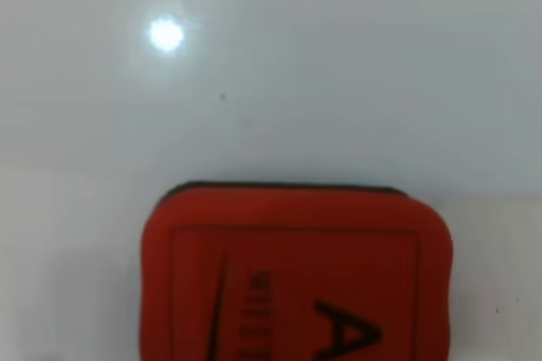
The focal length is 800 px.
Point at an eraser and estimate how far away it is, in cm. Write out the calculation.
Location: (294, 357)
Edges: (141, 358), (446, 358)
Apparent size = 446 - 141 = 305 px
True size ≈ 6.0 cm
Depth = focal length × true size / apparent size = 800 × 6.0 / 305 = 15.7 cm
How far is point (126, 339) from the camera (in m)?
0.176
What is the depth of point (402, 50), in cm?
16.9
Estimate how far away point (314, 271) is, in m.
0.155
